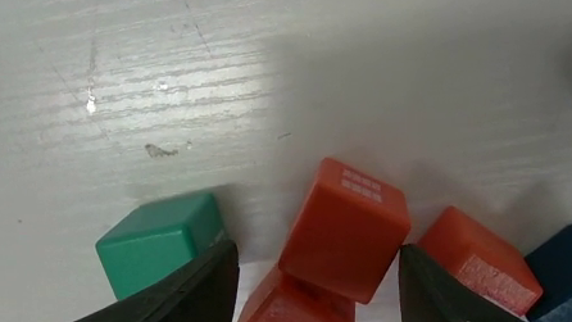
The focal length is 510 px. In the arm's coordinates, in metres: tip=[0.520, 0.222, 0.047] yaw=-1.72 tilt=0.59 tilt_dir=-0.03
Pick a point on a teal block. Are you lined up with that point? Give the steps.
Teal block: at (158, 243)
Spot straight below the gripper: (316, 254)
Gap right in the image: about -0.045 m
Gap up in the image: about 0.004 m
Image right, in the arm's axes = (cos(yaw), sin(yaw)) = (cos(-1.72), sin(-1.72)) = (-0.149, -0.989)
Image up, in the arm's axes = (-sin(yaw), cos(yaw)) = (0.989, -0.149)
Move = gap right * image right + gap up * image up = -0.045 * (-0.149, -0.989) + 0.004 * (0.989, -0.149) = (0.011, 0.044) m
New position = tip + move = (0.520, 0.222) + (0.011, 0.044) = (0.531, 0.266) m
Distance to move = sqrt(0.011^2 + 0.044^2) = 0.045 m
Lined up (within 0.02 m)? 0.045 >= 0.02, so no
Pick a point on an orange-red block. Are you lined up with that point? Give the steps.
Orange-red block: at (479, 261)
Spot straight below the gripper: (316, 254)
Gap right in the image: about 0.047 m
Gap up in the image: about 0.001 m
Image right, in the arm's axes = (cos(yaw), sin(yaw)) = (cos(-1.72), sin(-1.72)) = (-0.149, -0.989)
Image up, in the arm's axes = (-sin(yaw), cos(yaw)) = (0.989, -0.149)
Move = gap right * image right + gap up * image up = 0.047 * (-0.149, -0.989) + 0.001 * (0.989, -0.149) = (-0.006, -0.047) m
New position = tip + move = (0.520, 0.222) + (-0.006, -0.047) = (0.514, 0.175) m
Distance to move = sqrt((-0.006)^2 + (-0.047)^2) = 0.047 m
Lined up (within 0.02 m)? 0.047 >= 0.02, so no
